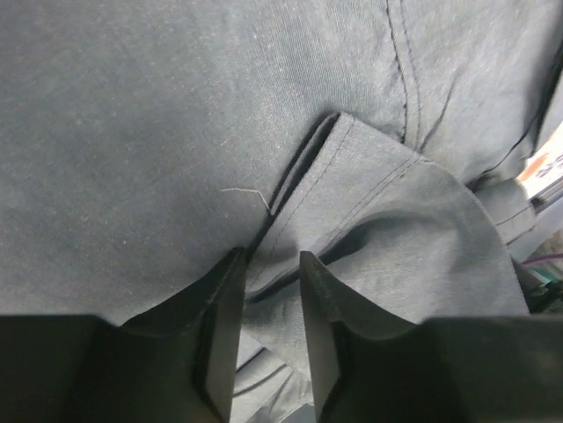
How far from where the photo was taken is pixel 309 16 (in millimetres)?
97

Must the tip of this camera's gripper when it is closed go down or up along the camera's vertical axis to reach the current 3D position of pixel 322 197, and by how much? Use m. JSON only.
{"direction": "up", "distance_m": 0.025}

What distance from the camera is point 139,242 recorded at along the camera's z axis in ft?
0.386

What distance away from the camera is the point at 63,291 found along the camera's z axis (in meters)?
0.113

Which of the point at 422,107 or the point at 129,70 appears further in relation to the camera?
the point at 422,107

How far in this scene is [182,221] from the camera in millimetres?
121

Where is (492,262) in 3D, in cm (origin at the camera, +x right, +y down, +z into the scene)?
(10.9, 2.4, 17.1)

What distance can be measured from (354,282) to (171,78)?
0.118 m

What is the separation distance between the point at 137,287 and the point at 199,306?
0.059 m

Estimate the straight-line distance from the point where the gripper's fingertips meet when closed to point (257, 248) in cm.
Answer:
0.8

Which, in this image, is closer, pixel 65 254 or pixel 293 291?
pixel 65 254

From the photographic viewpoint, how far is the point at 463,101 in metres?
0.151

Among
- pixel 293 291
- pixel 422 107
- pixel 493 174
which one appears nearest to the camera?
pixel 422 107

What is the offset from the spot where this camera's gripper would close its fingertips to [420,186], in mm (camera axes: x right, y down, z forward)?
(70, -31, 12)

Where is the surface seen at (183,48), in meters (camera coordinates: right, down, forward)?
(-0.023, -0.041, 0.085)

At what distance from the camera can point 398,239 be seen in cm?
16.5

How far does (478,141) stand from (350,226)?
0.272 ft

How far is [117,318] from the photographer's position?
0.136 m

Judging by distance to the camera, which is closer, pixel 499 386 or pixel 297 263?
pixel 499 386

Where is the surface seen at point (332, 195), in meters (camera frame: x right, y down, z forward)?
(0.024, -0.008, 0.142)

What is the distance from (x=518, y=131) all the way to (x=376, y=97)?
0.120 m

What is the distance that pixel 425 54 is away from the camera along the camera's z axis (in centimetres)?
12.4

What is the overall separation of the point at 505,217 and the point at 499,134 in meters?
0.067

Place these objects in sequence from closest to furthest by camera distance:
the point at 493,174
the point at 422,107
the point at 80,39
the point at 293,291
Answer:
the point at 80,39 < the point at 422,107 < the point at 293,291 < the point at 493,174

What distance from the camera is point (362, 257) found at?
16.3cm

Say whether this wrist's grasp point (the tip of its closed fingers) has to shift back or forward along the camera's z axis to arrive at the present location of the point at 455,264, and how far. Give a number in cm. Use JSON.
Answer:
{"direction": "forward", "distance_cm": 2.2}

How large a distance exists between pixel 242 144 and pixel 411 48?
69mm
